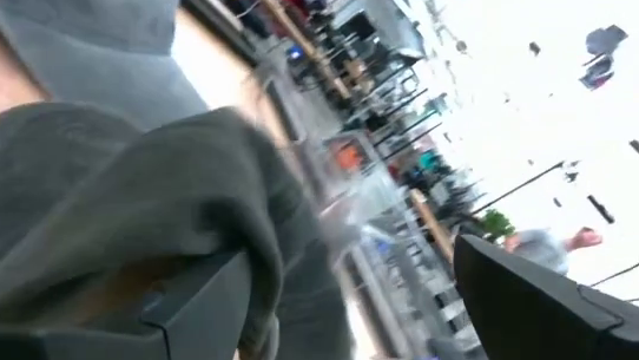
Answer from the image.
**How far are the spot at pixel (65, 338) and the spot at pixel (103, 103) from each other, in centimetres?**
Approximately 24.0 cm.

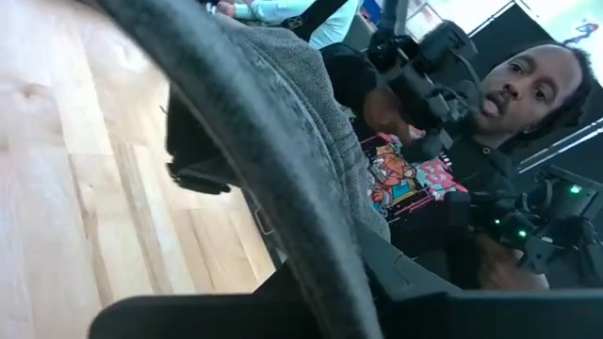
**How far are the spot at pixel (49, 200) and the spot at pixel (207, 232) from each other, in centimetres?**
Approximately 17.1 cm.

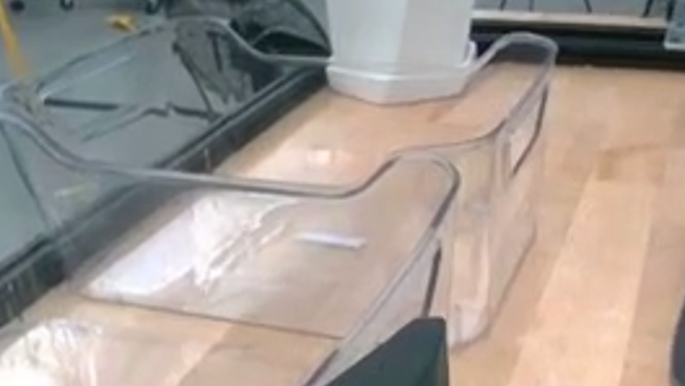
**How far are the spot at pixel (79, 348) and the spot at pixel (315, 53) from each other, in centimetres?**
Approximately 39.2 cm.

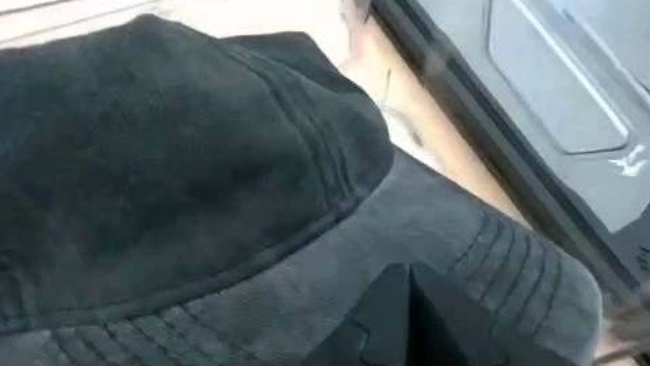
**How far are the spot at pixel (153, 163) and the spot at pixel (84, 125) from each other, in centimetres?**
Approximately 2.7 cm.

